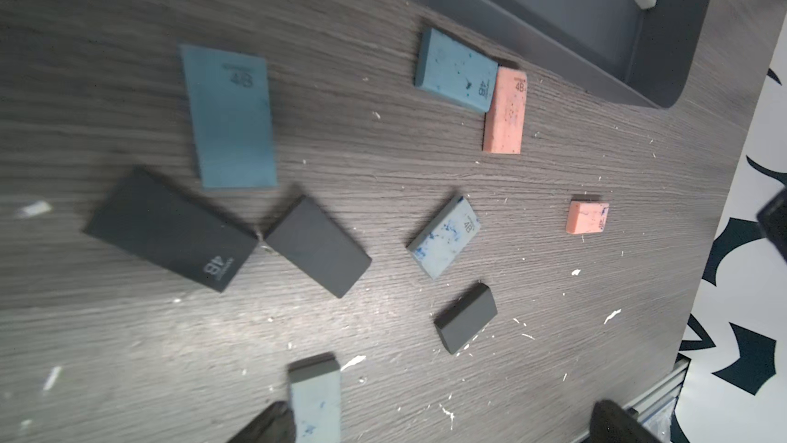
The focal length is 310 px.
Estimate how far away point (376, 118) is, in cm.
15.1
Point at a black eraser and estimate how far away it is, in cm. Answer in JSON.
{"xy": [148, 219], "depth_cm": 10.7}
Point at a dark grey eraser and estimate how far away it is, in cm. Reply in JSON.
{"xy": [466, 318], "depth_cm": 21.0}
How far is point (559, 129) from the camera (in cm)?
22.8
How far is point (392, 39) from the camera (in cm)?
14.6
